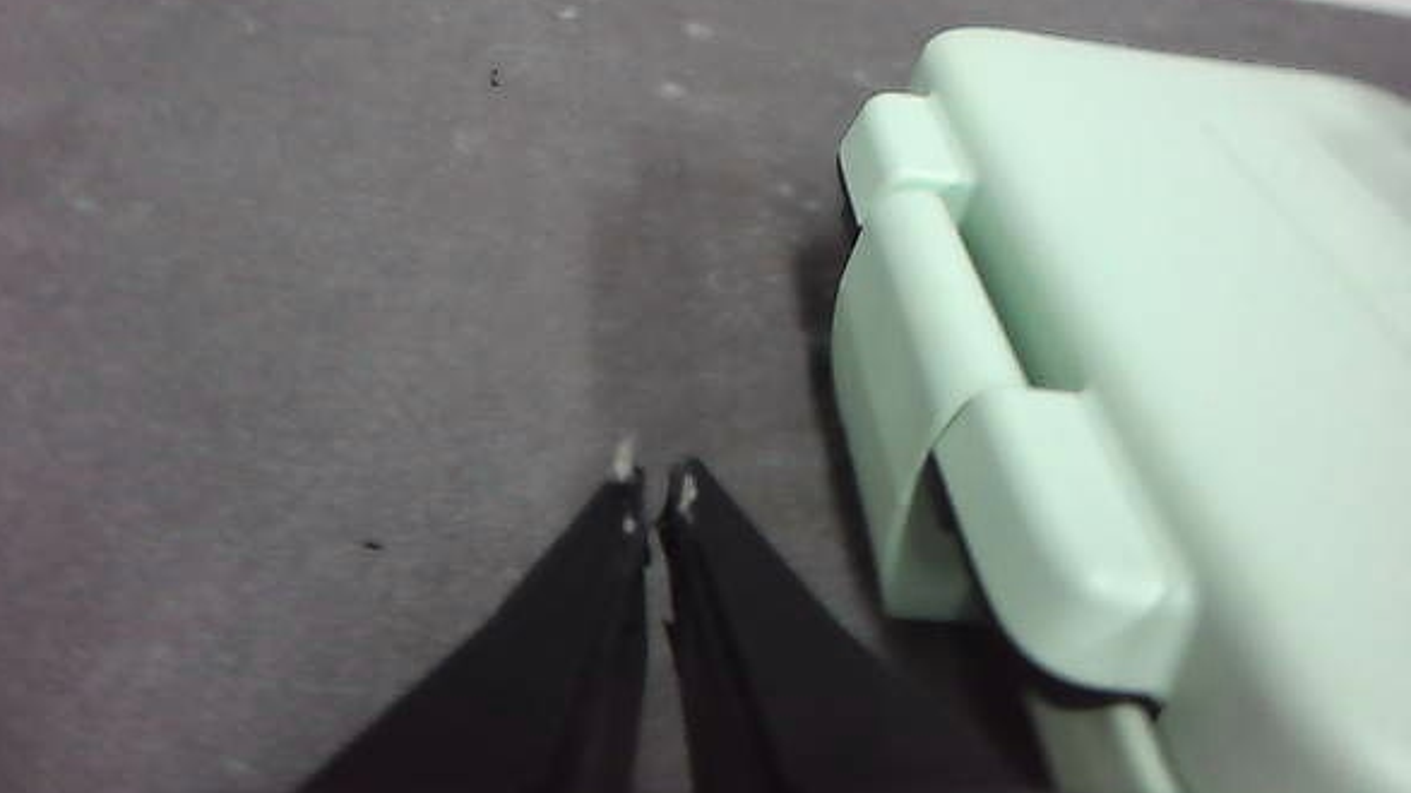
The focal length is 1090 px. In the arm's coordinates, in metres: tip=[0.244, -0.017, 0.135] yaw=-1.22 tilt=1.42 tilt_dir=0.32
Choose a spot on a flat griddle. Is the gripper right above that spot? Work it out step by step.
Flat griddle: pixel (1169, 356)
Spot straight below the gripper: below the picture
Gap right in the picture: about 0.103 m
Gap up in the picture: about 0.080 m
Picture right, in the arm's axes = (cos(yaw), sin(yaw)) = (cos(-1.22), sin(-1.22)) = (0.344, -0.939)
Picture up, in the arm's axes = (-sin(yaw), cos(yaw)) = (0.939, 0.344)
Move = gap right * picture right + gap up * picture up = 0.103 * (0.344, -0.939) + 0.080 * (0.939, 0.344) = (0.111, -0.069) m
Goal = tip + move = (0.244, -0.017) + (0.111, -0.069) = (0.355, -0.086) m
Distance to move = sqrt(0.111^2 + (-0.069)^2) = 0.131 m
Lined up (within 0.02 m)? 0.131 >= 0.02, so no
